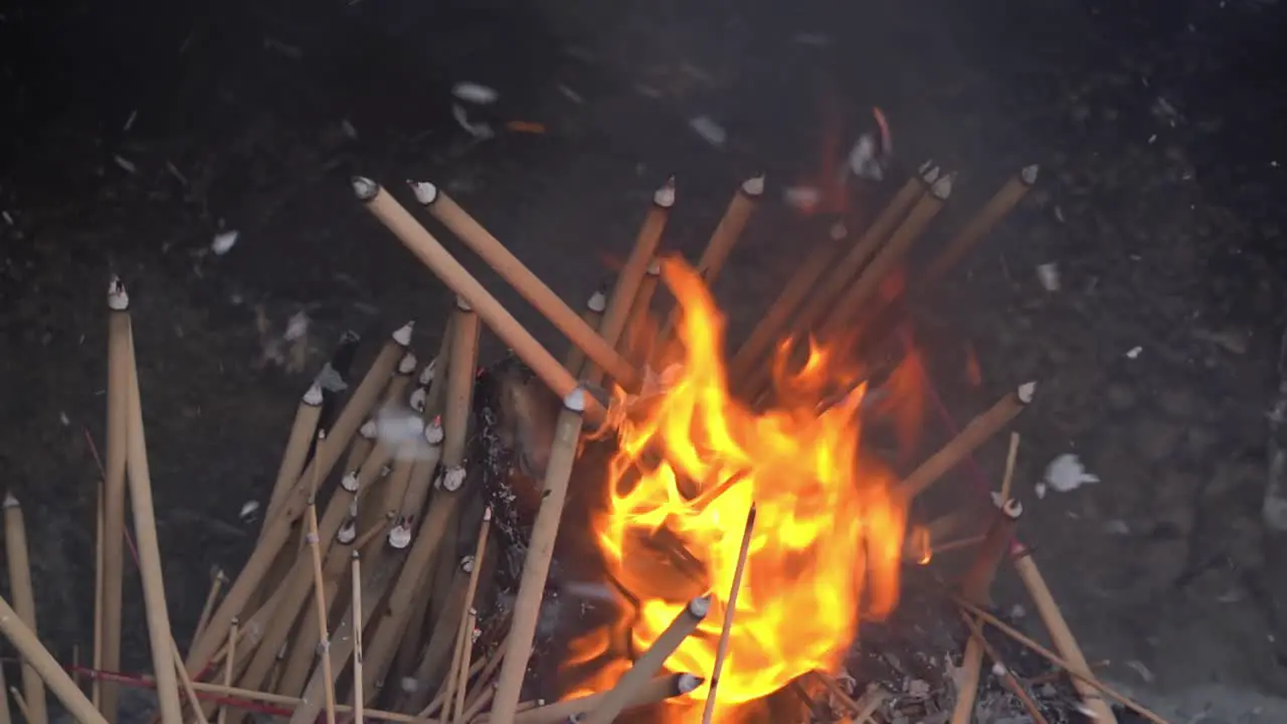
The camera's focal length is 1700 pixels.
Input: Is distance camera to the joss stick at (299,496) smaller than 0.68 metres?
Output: No.
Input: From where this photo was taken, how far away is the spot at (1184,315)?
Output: About 1.32 metres.
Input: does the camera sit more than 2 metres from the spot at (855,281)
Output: No.
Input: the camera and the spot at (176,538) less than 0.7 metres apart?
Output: No.
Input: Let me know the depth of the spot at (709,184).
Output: About 1.31 metres.
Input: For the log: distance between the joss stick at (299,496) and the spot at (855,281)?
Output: About 0.40 metres.
